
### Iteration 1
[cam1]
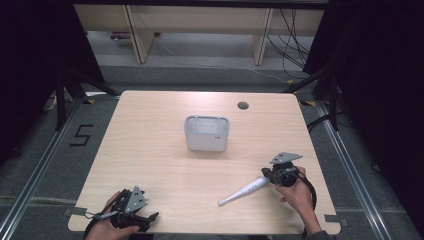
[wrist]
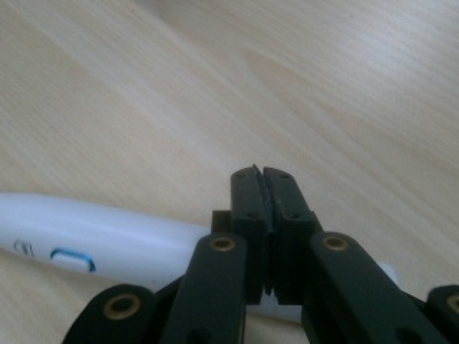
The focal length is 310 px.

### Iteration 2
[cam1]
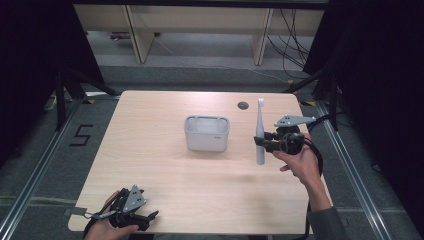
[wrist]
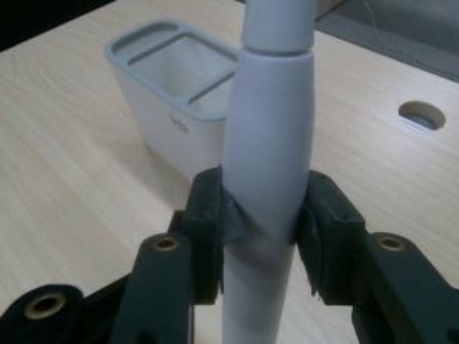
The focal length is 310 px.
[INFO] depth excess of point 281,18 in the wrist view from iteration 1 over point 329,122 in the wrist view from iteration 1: 2.8 centimetres.
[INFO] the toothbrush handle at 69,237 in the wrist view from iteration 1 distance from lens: 11.4 centimetres.
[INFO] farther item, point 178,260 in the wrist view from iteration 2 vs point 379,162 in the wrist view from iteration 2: Point 379,162 in the wrist view from iteration 2.
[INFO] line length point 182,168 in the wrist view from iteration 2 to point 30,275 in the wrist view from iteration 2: 16.0 centimetres.
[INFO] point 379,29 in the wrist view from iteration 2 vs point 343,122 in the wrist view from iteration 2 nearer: Point 343,122 in the wrist view from iteration 2.
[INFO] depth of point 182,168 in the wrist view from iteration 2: 29.9 centimetres.
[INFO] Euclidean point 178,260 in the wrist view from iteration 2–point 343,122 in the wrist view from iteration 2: 33.4 centimetres.
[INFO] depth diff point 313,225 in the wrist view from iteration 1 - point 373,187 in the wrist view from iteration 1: -6.7 centimetres.
